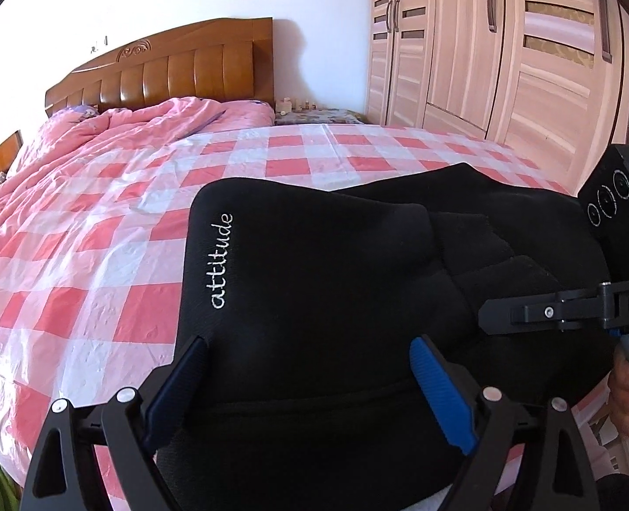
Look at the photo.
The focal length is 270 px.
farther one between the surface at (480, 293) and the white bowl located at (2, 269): White bowl not found
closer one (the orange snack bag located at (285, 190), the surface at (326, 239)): No orange snack bag in view
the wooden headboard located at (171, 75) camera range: 115.7 centimetres
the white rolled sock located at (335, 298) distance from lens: Not found
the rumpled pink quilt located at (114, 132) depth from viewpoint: 84.1 centimetres
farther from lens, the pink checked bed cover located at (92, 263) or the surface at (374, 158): The surface at (374, 158)
